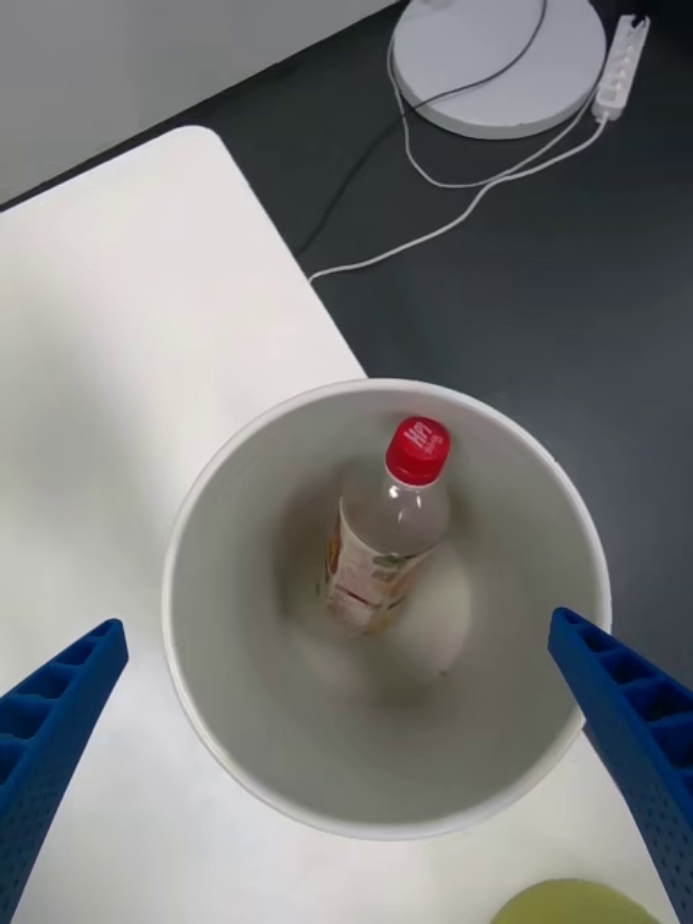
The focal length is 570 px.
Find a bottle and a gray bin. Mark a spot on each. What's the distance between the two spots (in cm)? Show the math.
Bottle: at (386, 543), depth ~ 33.1 cm
Gray bin: at (260, 722), depth ~ 29.4 cm
Offset in the image plane ~ 11.2 cm
Depth offset = 33.1 - 29.4 = 3.7 cm
Straight-line distance = sqrt(offset in the image plane**2 + depth offset**2) = sqrt(11.2**2 + 3.7**2) = 11.8 cm
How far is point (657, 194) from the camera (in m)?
1.394
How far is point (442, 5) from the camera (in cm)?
155.4
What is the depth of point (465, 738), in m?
0.304
